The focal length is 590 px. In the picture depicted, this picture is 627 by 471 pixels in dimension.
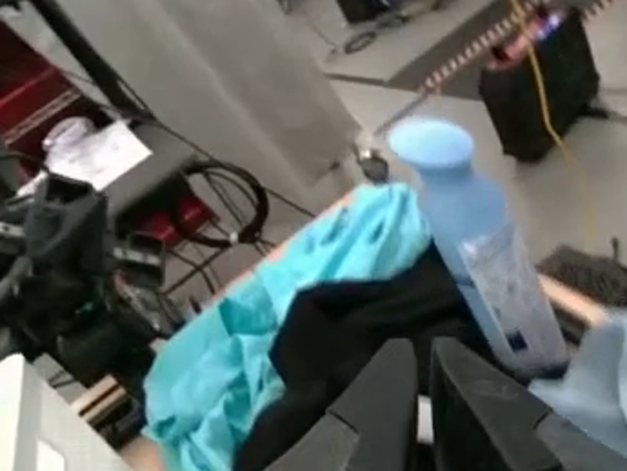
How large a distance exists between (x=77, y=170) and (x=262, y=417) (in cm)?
96.7

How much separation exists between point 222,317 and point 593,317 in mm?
407

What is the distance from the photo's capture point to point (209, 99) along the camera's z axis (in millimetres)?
2382

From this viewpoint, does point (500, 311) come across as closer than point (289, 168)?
Yes

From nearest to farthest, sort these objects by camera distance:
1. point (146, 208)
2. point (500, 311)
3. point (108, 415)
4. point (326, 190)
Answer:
point (500, 311) < point (108, 415) < point (146, 208) < point (326, 190)

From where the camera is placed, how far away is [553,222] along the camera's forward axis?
6.602 ft

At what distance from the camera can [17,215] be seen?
0.542m

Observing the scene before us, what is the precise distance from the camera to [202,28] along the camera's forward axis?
7.636 ft

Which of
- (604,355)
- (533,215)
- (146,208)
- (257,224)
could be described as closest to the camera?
(604,355)

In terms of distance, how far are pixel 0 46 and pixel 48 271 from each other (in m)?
1.909

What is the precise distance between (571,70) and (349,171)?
114.9cm

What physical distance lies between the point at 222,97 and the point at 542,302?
2105 mm

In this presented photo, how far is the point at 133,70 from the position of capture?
2.240 m

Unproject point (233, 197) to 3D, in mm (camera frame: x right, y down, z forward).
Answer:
(-210, -101, 1600)

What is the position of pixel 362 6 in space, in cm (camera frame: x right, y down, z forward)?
(46.1, -209.5, 544.6)

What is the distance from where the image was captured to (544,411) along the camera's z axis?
0.232 feet

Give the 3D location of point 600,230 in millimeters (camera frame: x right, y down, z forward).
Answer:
(954, -19, 1869)

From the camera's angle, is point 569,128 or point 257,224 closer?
point 257,224

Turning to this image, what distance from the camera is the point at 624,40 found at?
2793 mm

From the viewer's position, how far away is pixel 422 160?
15.18 inches

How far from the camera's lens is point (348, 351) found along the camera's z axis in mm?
499

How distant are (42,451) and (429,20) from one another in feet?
15.130

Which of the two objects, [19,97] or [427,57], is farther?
[427,57]
